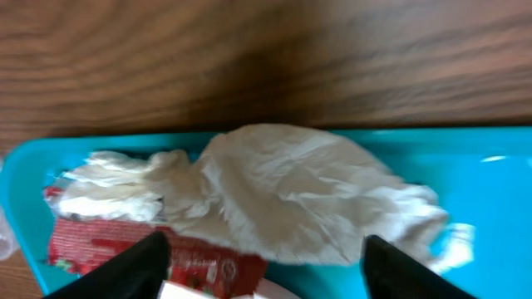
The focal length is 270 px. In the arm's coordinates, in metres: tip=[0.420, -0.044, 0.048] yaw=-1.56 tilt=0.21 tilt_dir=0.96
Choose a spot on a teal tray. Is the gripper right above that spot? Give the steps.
Teal tray: pixel (471, 162)
Going straight down, the gripper lands at: (265, 242)
Gap right in the image: about 0.085 m
Gap up in the image: about 0.020 m
Image right, in the arm's axes = (cos(yaw), sin(yaw)) = (cos(-1.56), sin(-1.56)) = (0.011, -1.000)
Image up, in the arm's axes = (-sin(yaw), cos(yaw)) = (1.000, 0.011)
Move = gap right * image right + gap up * image up = 0.085 * (0.011, -1.000) + 0.020 * (1.000, 0.011) = (0.021, -0.085) m
Target = tip + move = (0.420, -0.044) + (0.021, -0.085) = (0.441, -0.129) m
Length of the move = sqrt(0.021^2 + (-0.085)^2) = 0.088 m
Lined up (within 0.02 m)? 0.088 >= 0.02, so no
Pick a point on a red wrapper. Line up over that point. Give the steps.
Red wrapper: pixel (222, 272)
Going straight down, the gripper lands at: (265, 242)
Gap right in the image: about -0.021 m
Gap up in the image: about -0.029 m
Image right, in the arm's axes = (cos(yaw), sin(yaw)) = (cos(-1.56), sin(-1.56)) = (0.011, -1.000)
Image up, in the arm's axes = (-sin(yaw), cos(yaw)) = (1.000, 0.011)
Move = gap right * image right + gap up * image up = -0.021 * (0.011, -1.000) + (-0.029) * (1.000, 0.011) = (-0.029, 0.021) m
Target = tip + move = (0.420, -0.044) + (-0.029, 0.021) = (0.391, -0.023) m
Length of the move = sqrt((-0.029)^2 + 0.021^2) = 0.036 m
Already lined up (within 0.02 m)? 0.036 >= 0.02, so no
